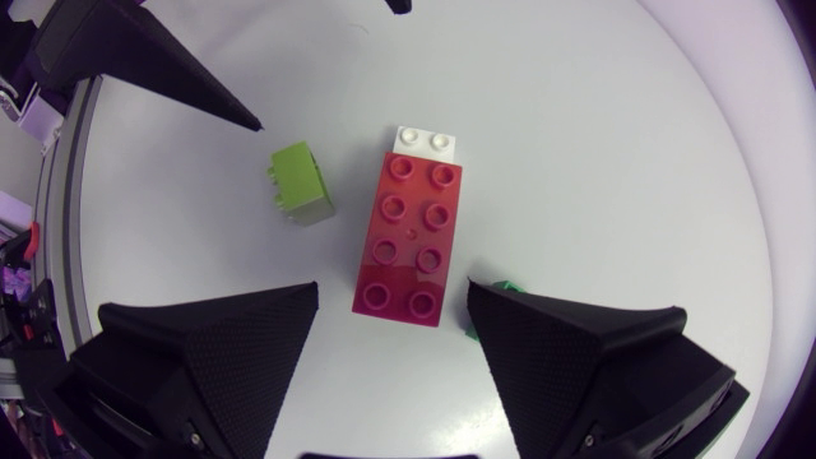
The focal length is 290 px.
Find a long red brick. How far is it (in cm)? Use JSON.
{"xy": [411, 236], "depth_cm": 11.2}
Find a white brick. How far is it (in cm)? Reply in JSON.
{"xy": [425, 138], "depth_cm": 14.8}
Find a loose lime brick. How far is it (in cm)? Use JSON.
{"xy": [300, 185], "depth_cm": 12.6}
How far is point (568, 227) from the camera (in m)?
0.157
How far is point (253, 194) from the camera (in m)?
0.157
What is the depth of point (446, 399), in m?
0.130
